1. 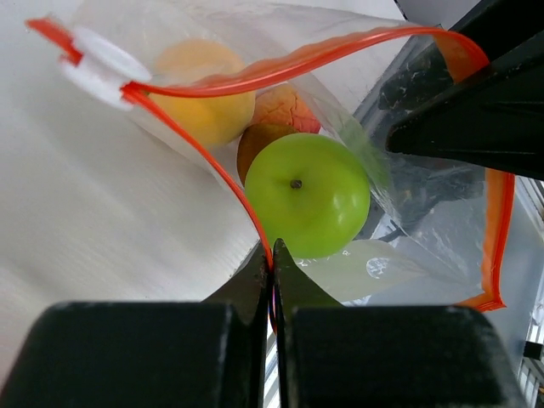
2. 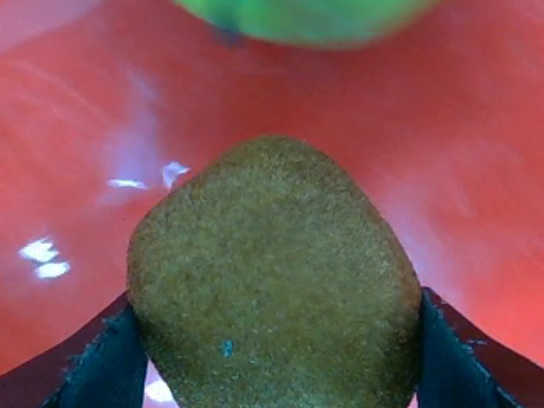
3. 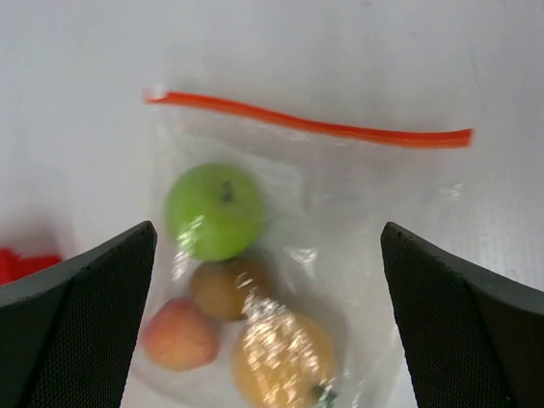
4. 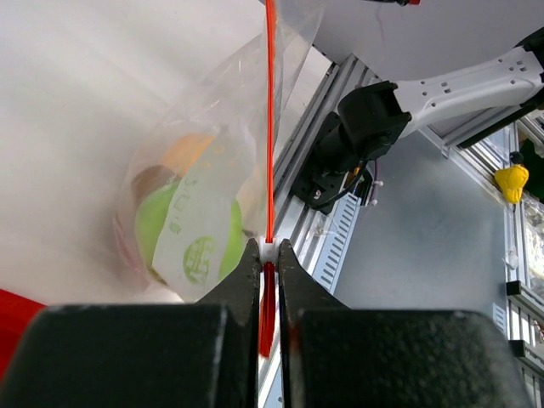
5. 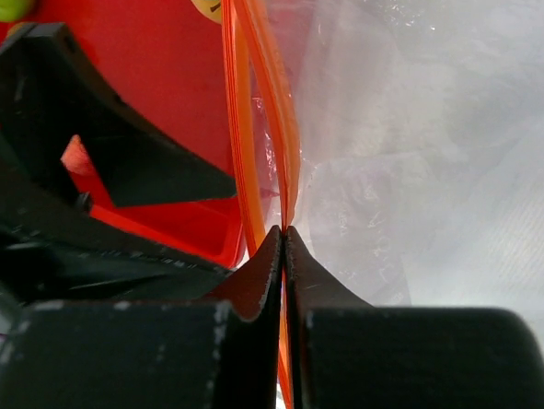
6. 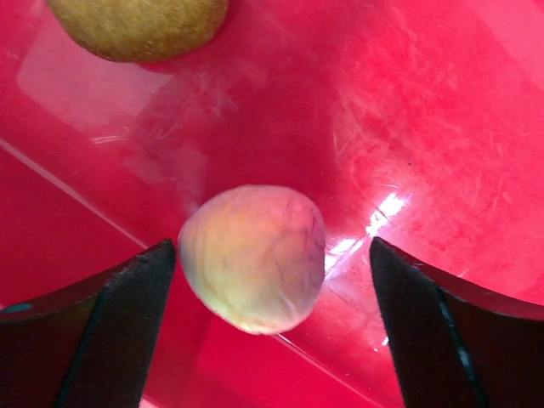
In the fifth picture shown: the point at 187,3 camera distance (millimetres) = 355
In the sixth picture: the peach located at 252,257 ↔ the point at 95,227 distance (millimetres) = 94
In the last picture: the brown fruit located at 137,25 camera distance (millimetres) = 114
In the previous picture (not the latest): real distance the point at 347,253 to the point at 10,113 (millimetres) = 252
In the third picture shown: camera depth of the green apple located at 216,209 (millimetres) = 355
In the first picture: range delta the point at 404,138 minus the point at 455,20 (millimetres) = -390
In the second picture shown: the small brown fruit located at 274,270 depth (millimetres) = 126
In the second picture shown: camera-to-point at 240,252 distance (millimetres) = 127
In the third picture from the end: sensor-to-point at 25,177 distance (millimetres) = 324
